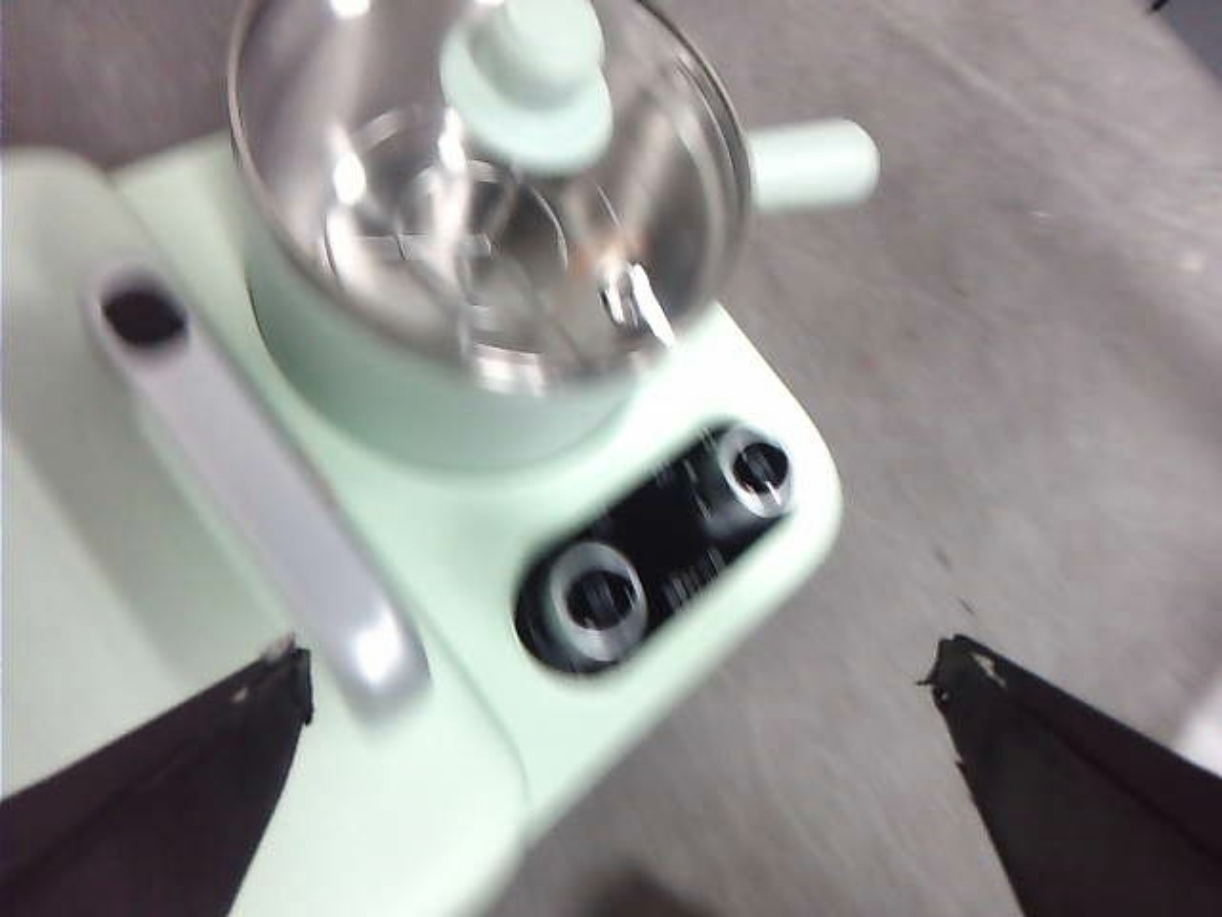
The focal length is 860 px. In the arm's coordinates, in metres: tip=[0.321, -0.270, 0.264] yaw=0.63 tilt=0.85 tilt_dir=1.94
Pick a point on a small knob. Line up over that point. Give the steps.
Small knob: pixel (529, 79)
Where the gripper would land: (487, 780)
Offset right in the picture ≈ -0.014 m, after correcting for the viewing angle (in raw pixels, the point is right of the landing spot)
Offset up in the picture ≈ 0.164 m
Picture right, in the arm's axes = (cos(yaw), sin(yaw)) = (cos(0.63), sin(0.63)) = (0.808, 0.589)
Picture up, in the arm's axes = (-sin(yaw), cos(yaw)) = (-0.589, 0.808)
Move = offset right × picture right + offset up × picture up = -0.014 × (0.808, 0.589) + 0.164 × (-0.589, 0.808) = (-0.108, 0.124) m
Target = tip + move = (0.321, -0.270) + (-0.108, 0.124) = (0.213, -0.146) m
Length of the move = √((-0.108)² + 0.124²) = 0.164 m
Lined up to begin with (within 0.02 m)? 0.164 ≥ 0.02, so no
